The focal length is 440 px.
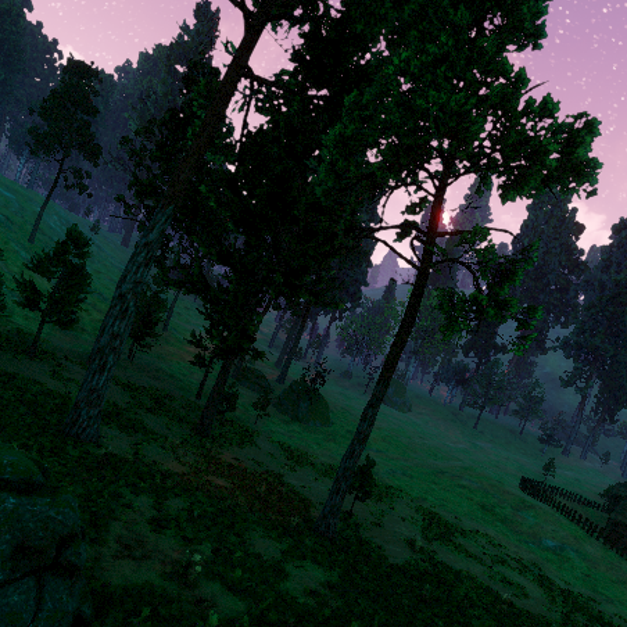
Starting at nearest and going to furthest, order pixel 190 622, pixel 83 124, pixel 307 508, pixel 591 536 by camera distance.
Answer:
pixel 190 622 < pixel 307 508 < pixel 591 536 < pixel 83 124

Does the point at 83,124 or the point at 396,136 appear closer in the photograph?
the point at 396,136

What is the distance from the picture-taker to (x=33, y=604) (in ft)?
23.0

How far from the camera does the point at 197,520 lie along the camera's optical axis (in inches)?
577

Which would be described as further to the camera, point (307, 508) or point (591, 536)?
point (591, 536)

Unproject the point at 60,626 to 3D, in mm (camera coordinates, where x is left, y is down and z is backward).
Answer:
(4280, 5299, -7233)

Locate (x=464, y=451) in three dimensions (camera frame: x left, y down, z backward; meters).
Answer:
(-22.98, 21.27, -67.12)

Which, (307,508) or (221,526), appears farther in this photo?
(307,508)

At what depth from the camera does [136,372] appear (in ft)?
125

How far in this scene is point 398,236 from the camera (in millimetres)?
22858

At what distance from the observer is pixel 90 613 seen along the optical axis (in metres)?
8.12

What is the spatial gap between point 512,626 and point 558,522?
2859 centimetres

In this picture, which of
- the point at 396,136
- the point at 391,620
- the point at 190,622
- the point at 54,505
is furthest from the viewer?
the point at 396,136

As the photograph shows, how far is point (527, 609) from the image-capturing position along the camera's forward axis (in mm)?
21747

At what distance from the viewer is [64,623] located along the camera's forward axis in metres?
7.32

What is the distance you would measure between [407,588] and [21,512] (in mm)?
15058

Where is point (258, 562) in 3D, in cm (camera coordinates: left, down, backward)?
(177, 803, -1389)

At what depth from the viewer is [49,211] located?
77145mm

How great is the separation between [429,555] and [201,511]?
14865 millimetres

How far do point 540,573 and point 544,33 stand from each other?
32207mm

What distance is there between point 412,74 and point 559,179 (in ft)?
27.8

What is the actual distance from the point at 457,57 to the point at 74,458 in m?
22.0

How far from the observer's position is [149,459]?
1973 centimetres
